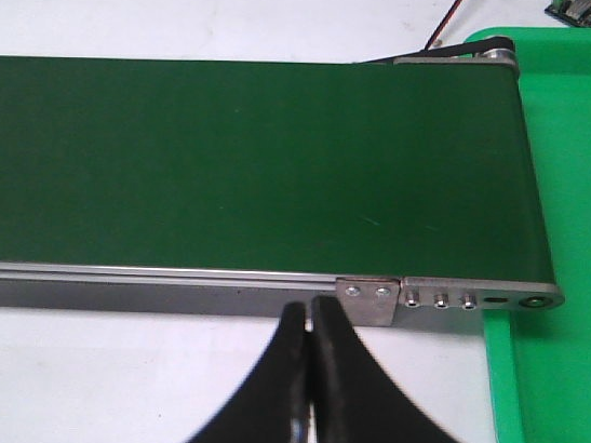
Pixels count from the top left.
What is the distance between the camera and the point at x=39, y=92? 34.3 cm.
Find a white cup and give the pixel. This photo doesn't show any white cup.
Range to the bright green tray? 35.5 cm.
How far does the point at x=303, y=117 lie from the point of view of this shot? 32.6 cm.
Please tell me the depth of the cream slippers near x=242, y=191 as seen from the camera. I can't spot any cream slippers.
